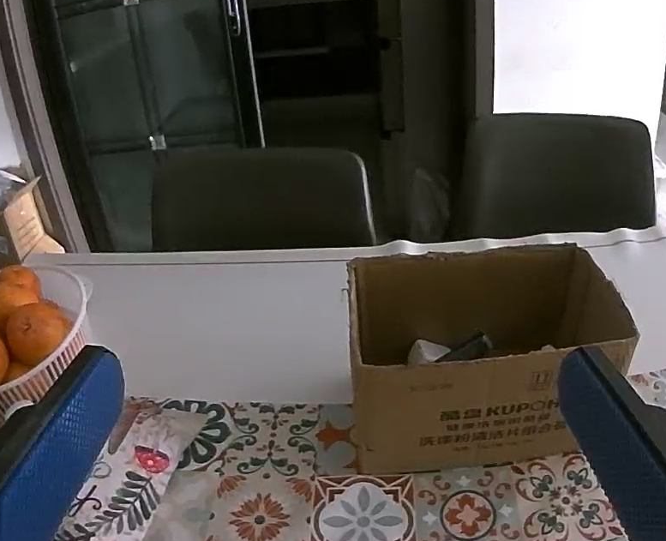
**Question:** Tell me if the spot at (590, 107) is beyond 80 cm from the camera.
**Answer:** yep

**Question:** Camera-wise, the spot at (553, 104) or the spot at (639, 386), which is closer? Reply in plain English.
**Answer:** The spot at (639, 386).

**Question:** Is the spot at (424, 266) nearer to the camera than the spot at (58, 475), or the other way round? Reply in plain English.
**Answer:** The spot at (58, 475) is in front.

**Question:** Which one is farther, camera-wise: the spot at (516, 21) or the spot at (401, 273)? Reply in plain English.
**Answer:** The farther one is the spot at (516, 21).

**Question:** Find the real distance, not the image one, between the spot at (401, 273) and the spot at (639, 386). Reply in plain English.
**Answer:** Close to 30.8 cm.

